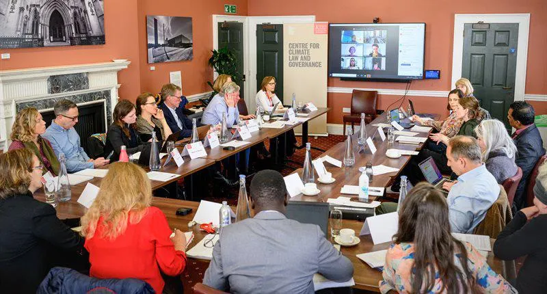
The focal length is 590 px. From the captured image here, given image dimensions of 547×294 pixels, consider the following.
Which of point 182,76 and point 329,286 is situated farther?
point 182,76

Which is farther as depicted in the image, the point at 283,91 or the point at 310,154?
the point at 283,91

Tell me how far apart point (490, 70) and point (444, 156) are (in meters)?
3.65

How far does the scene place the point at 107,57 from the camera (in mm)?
7273

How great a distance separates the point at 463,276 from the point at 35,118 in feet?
11.6

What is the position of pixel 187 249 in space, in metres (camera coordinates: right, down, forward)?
(-0.45, 0.54, 3.11)

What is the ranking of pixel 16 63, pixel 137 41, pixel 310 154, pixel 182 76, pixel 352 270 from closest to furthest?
pixel 352 270, pixel 310 154, pixel 16 63, pixel 137 41, pixel 182 76

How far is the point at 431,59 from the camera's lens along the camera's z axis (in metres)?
9.67

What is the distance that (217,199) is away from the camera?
655 cm

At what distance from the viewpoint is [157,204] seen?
382 centimetres

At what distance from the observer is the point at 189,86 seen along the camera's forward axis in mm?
9383

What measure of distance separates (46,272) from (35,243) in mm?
198

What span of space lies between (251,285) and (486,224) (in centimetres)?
175

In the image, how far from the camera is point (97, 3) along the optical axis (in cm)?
697

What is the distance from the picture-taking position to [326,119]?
10.4 metres

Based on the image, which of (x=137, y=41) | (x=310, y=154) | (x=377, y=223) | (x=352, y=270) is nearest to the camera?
(x=352, y=270)

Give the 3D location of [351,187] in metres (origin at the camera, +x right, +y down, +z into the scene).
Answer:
(0.57, 0.30, 4.30)

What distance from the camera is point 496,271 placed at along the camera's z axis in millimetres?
2803

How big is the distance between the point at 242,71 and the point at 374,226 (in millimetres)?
7831

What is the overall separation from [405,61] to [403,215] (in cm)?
771

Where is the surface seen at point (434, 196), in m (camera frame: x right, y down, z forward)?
(0.62, 0.19, 2.27)

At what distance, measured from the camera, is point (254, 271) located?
229cm
